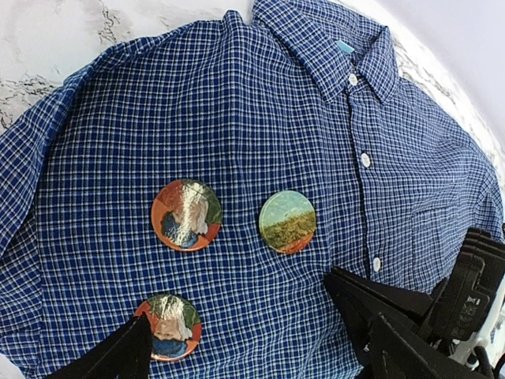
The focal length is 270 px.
Prompt: If a zoomed-in crop is centered on the orange-rimmed badge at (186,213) and I want it on the collar instead, which way do I slide the crop, left or right?
[1] right
[2] left
Response: [1] right

Prompt: Which direction, left or right as seen in the image, should the orange-rimmed badge be nudged to get it farther from the collar?
[1] right
[2] left
Response: [2] left

